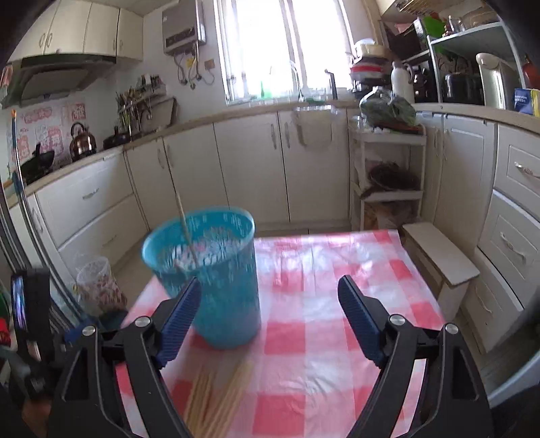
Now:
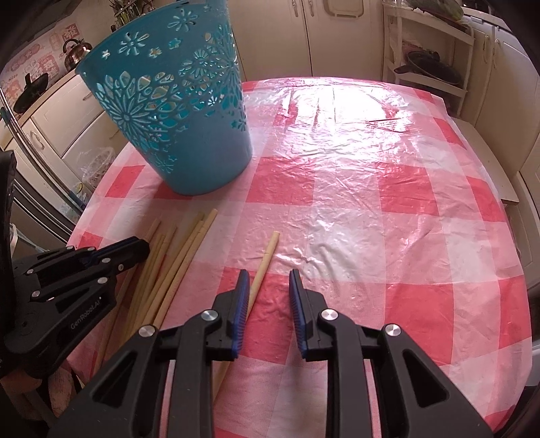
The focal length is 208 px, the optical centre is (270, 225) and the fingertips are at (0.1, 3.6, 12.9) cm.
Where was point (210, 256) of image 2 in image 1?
[247, 388]
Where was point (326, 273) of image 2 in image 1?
[318, 389]
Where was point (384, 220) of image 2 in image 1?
[350, 355]
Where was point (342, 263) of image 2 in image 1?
[327, 383]
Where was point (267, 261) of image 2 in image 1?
[283, 388]
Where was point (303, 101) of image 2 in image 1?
[291, 267]
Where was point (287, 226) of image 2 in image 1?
[292, 367]
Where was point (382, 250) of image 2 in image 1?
[349, 372]
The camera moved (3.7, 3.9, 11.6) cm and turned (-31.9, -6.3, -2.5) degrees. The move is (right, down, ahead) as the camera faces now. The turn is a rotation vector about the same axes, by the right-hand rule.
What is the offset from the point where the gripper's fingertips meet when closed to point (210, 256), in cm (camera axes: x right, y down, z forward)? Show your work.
Match in image 1: (247, 388)
Lens distortion: too large to triangulate
Estimated depth ≈ 15.0 cm
Right of the camera ≈ -4.5 cm
Down from the camera ≈ 2.3 cm
Offset = (right, down, depth) - fingertips = (-4.5, 2.3, 15.0) - (0.1, 3.6, 12.9) = (-4.6, -1.3, 2.1) cm
Would closing now pinch that exact spot? no
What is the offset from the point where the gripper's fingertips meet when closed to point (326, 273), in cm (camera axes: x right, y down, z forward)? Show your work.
Match in image 1: (318, 389)
Lens distortion: too large to triangulate
Estimated depth ≈ 12.8 cm
Right of the camera ≈ 3.7 cm
Down from the camera ≈ 3.1 cm
Offset = (right, down, depth) - fingertips = (3.7, 3.1, 12.8) - (0.1, 3.6, 12.9) = (3.6, -0.5, -0.1) cm
Would closing now pinch that exact spot? maybe
